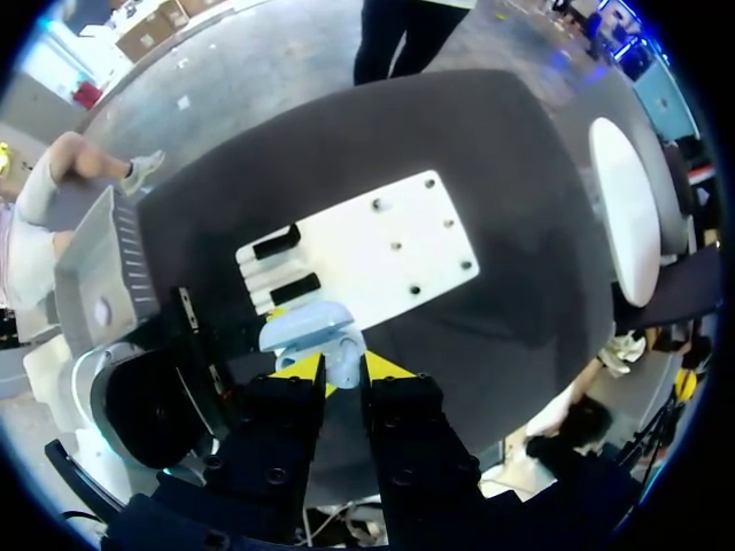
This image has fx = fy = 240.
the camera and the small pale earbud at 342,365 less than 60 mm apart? Nope.
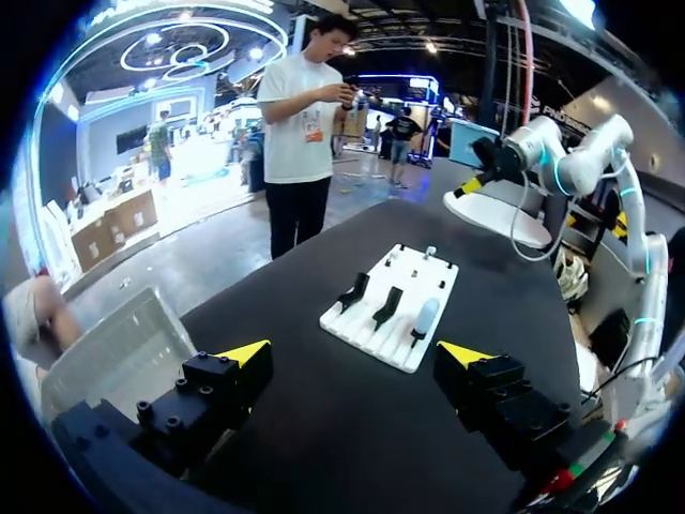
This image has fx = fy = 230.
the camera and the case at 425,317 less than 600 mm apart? Yep.
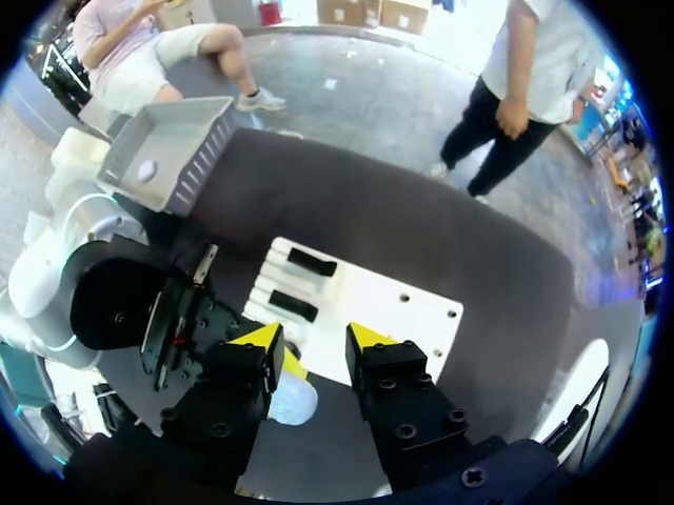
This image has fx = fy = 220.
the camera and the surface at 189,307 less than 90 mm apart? Nope.
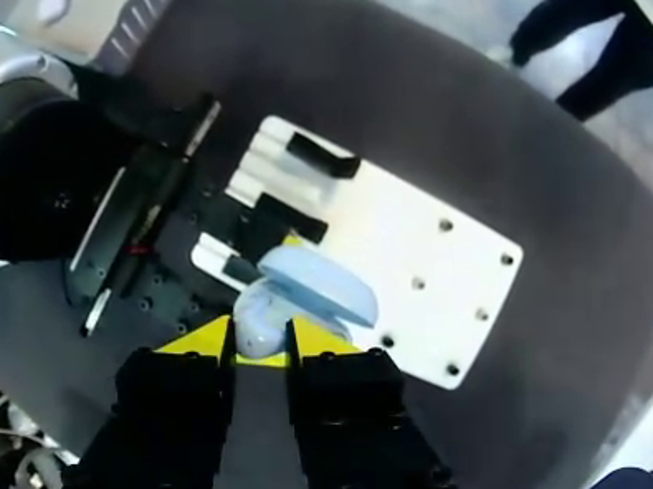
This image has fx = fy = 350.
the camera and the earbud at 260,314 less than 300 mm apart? Yep.
